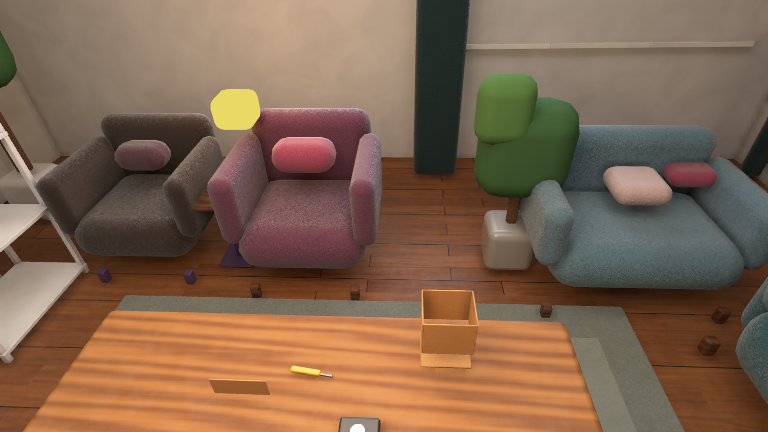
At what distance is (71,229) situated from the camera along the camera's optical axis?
242.7 centimetres

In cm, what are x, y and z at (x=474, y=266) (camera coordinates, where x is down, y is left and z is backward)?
(31.6, -56.6, -267.3)

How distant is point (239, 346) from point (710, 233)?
2.285 metres

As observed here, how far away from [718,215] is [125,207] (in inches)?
129.57

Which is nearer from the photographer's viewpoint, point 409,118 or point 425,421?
point 425,421

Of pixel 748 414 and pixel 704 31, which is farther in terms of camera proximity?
pixel 704 31

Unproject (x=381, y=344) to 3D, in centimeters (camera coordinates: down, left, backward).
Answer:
(37.4, 0.7, -124.4)

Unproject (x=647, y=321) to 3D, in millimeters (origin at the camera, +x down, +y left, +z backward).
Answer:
(568, -1418, -2301)

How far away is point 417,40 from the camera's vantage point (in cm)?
291.3

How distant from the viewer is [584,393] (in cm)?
110.9

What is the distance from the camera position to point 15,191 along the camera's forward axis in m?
2.997

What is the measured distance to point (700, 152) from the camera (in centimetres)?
231.7

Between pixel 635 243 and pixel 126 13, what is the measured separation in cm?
373.4

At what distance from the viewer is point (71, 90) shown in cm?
358.9

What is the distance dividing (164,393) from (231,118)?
5.049ft

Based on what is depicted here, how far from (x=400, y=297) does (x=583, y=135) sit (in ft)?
4.445

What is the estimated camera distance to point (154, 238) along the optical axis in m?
2.377

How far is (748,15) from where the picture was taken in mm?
2984

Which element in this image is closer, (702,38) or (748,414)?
(748,414)

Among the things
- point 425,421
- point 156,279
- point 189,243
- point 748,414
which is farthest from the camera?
point 156,279

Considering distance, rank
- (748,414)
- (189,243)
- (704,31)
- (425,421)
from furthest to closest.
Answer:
1. (704,31)
2. (189,243)
3. (748,414)
4. (425,421)

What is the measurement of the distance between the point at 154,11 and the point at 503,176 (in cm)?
284.0

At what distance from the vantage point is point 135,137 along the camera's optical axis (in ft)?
8.739
